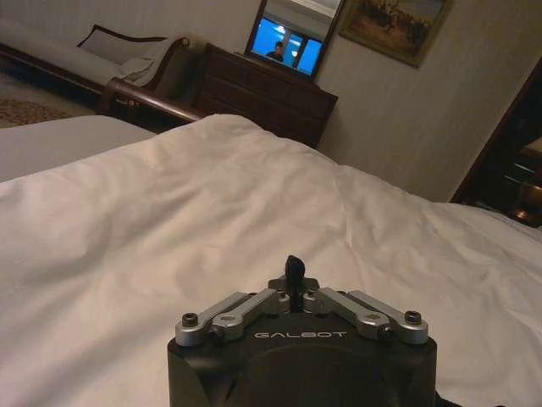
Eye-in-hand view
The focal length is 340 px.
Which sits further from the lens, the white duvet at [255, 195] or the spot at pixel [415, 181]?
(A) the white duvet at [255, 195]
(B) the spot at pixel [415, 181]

B

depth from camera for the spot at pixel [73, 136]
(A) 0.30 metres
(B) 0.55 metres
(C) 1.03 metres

C

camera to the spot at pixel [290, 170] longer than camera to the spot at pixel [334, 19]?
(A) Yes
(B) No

B

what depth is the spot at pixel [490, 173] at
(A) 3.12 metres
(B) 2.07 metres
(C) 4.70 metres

A

